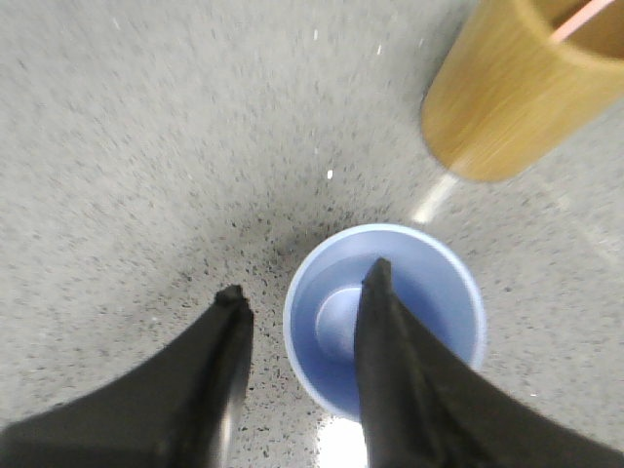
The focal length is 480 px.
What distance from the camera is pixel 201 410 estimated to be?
0.074 metres

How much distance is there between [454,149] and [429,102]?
1.32 inches

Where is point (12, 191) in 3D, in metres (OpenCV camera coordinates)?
(-0.188, -0.013, 0.301)

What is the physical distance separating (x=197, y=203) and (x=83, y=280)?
0.081 meters

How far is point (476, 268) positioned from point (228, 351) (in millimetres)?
234

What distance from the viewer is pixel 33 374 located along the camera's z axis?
0.904ft

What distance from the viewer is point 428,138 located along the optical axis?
0.306m

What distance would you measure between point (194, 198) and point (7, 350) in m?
0.137

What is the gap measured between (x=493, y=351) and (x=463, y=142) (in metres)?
0.124

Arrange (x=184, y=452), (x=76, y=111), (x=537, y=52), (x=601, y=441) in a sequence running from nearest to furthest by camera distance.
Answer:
(x=184, y=452) < (x=537, y=52) < (x=601, y=441) < (x=76, y=111)

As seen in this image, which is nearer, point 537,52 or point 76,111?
point 537,52

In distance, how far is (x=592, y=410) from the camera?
279 millimetres

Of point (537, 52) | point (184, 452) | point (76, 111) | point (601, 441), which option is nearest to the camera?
point (184, 452)

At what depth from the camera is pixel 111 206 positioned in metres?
0.300

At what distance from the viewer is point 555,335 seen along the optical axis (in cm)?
28.8

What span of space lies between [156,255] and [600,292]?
27.2 centimetres

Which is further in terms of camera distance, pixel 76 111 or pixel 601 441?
pixel 76 111

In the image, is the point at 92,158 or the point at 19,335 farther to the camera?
the point at 92,158

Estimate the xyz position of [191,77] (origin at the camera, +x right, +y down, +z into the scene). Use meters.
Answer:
(-0.082, -0.091, 0.323)

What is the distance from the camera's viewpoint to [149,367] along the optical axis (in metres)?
0.080

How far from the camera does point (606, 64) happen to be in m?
0.180

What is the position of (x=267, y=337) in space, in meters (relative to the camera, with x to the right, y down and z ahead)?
(-0.027, 0.074, 0.284)

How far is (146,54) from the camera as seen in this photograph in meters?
0.326
